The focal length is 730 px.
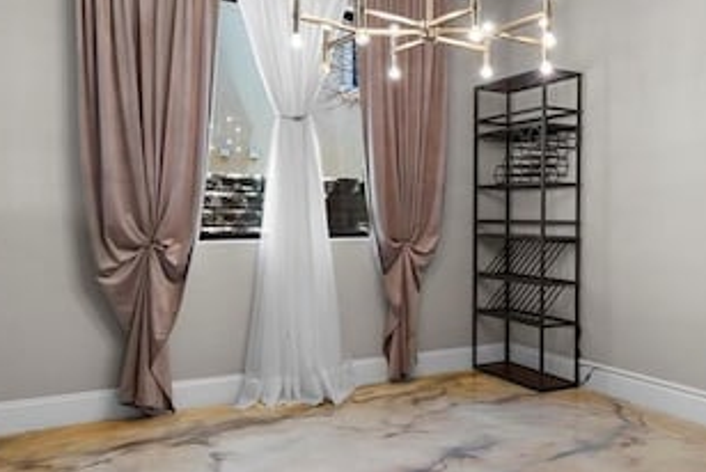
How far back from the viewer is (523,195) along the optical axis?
4.67 m

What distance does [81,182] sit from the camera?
13.0 feet

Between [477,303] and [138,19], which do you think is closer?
[138,19]

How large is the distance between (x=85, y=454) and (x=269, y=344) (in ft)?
3.48

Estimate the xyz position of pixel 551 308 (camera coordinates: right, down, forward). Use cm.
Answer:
(127, 46, 450)

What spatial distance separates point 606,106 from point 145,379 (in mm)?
2872

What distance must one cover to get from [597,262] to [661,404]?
2.95 feet

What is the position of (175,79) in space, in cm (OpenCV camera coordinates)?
(-88, -81, 394)

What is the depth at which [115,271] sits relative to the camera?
389cm

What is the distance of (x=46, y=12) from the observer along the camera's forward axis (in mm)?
3873

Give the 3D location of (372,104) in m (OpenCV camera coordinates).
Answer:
(0.13, -0.79, 4.39)

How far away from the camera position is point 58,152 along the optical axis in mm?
3918

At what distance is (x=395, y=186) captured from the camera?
447cm

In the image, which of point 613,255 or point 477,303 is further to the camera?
point 477,303

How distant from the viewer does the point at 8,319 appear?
12.6 ft

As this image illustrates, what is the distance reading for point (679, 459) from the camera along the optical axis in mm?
2935

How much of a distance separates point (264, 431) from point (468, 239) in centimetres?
191

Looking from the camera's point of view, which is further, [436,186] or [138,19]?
[436,186]

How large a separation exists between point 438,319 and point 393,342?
0.43 meters

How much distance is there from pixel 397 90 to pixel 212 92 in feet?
3.59

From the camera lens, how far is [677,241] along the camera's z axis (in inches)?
139
